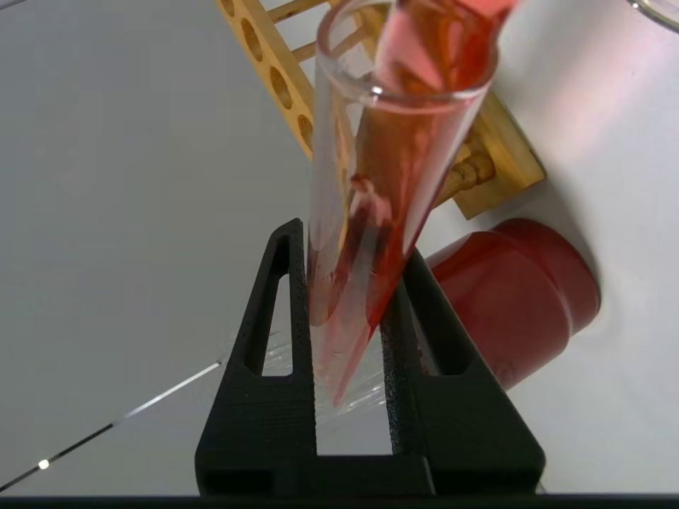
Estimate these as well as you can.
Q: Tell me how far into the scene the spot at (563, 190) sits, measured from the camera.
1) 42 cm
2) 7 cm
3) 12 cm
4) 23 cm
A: 4)
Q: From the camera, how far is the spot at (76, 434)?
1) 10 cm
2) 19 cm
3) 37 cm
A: 3)
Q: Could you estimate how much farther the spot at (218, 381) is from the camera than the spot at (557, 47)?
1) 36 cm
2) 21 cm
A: 2)
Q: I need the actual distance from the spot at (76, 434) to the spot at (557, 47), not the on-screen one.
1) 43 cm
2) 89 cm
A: 1)
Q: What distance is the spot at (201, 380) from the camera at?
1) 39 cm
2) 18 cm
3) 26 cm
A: 1)
